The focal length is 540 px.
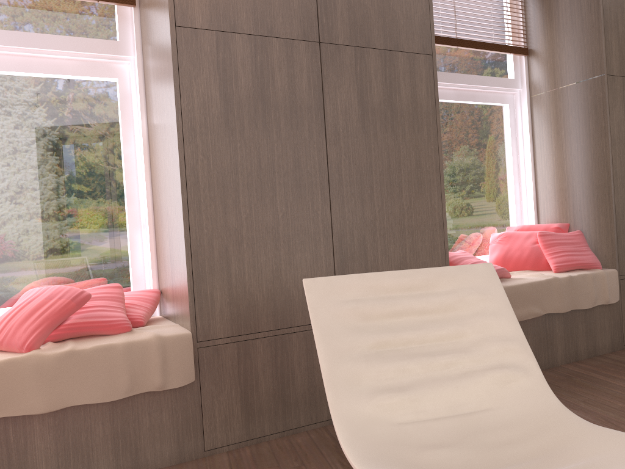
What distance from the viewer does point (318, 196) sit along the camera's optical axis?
254 cm

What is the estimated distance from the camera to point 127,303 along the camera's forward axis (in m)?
2.53

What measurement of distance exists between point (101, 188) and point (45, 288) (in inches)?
26.5

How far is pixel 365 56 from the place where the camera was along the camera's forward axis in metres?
2.68

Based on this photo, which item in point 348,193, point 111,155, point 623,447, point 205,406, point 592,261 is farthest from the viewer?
point 592,261

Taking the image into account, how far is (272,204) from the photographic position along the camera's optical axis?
95.6 inches

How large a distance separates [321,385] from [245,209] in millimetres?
893

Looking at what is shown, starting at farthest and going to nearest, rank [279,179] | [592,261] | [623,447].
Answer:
1. [592,261]
2. [279,179]
3. [623,447]

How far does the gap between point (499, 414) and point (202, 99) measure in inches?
65.1

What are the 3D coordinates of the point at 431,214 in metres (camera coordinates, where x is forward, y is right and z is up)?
(2.84, 0.62, 0.10)

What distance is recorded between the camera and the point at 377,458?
1.39m

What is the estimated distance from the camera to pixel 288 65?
2481 millimetres

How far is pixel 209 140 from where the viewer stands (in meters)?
2.30

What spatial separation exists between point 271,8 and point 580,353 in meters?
2.70

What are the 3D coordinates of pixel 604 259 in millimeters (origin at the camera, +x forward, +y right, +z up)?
(3610, 1948, -169)

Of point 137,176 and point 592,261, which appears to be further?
point 592,261

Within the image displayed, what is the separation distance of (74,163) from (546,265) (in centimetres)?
293

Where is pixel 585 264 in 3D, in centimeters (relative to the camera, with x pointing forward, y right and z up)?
(349, 176, -19)

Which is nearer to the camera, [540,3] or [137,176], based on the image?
[137,176]

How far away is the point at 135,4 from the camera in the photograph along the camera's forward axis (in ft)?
8.93

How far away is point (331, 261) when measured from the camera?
256 centimetres

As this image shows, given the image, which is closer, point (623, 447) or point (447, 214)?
point (623, 447)

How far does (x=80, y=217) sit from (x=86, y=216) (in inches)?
1.2
